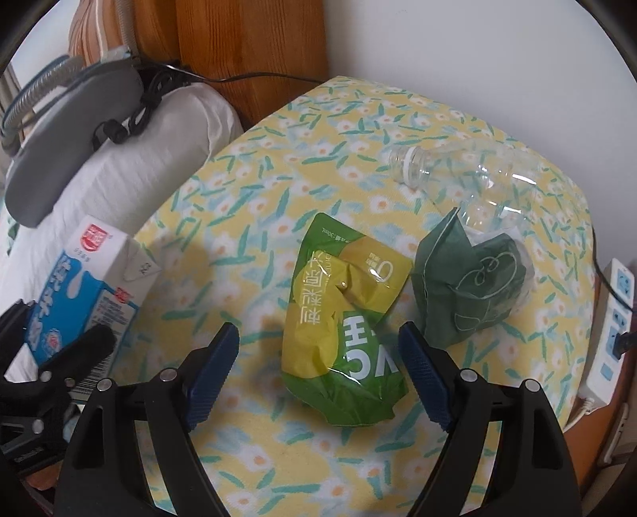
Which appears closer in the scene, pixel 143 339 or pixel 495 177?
pixel 143 339

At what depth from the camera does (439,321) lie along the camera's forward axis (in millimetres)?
107

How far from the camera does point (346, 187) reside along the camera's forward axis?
0.177m

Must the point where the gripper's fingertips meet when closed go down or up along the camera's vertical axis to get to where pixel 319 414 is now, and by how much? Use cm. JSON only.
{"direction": "down", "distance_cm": 4.5}

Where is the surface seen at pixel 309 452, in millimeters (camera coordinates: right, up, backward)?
(-4, -103, -103)

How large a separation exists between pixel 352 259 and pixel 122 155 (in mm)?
243

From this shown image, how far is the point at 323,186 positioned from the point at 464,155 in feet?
0.465

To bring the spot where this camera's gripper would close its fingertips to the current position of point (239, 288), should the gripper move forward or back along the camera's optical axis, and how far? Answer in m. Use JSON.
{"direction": "forward", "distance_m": 0.020}

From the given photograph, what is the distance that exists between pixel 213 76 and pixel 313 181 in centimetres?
20.2

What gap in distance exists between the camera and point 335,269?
0.136 metres

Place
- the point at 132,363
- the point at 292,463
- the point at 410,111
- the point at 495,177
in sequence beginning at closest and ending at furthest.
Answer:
the point at 292,463 → the point at 132,363 → the point at 495,177 → the point at 410,111

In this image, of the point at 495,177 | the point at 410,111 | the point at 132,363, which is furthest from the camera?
the point at 410,111

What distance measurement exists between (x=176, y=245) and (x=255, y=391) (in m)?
0.121

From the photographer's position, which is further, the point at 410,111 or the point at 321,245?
the point at 410,111

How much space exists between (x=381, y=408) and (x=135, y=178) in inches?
10.55

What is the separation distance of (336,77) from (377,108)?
105mm

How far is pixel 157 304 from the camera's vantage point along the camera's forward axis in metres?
0.147

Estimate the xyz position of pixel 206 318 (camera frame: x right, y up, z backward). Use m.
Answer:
(-0.071, -0.035, -0.141)

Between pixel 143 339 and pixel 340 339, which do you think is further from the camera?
pixel 143 339

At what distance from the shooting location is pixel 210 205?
181 mm

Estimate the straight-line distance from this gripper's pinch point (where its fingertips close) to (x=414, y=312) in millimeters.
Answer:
56

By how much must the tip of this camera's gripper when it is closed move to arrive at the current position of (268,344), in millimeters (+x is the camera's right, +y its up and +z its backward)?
(-29, -10, -3)

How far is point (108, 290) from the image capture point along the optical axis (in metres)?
0.094

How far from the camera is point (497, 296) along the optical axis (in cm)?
9.4

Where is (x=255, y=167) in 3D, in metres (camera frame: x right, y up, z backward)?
(-0.053, 0.081, -0.195)

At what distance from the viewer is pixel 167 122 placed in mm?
193

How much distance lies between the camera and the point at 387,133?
8.02 inches
